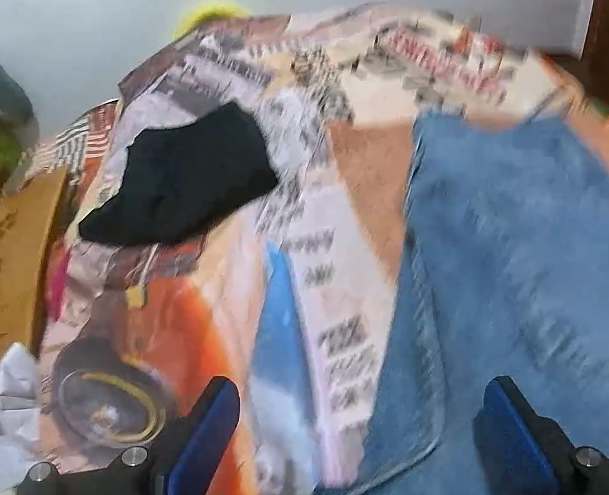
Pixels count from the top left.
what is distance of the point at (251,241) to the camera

That's 34.8 cm.

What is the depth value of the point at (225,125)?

Close to 49.0 cm.

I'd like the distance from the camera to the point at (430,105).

Around 41.4 cm.

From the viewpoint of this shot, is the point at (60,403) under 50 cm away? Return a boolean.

True

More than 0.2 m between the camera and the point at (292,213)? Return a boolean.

True

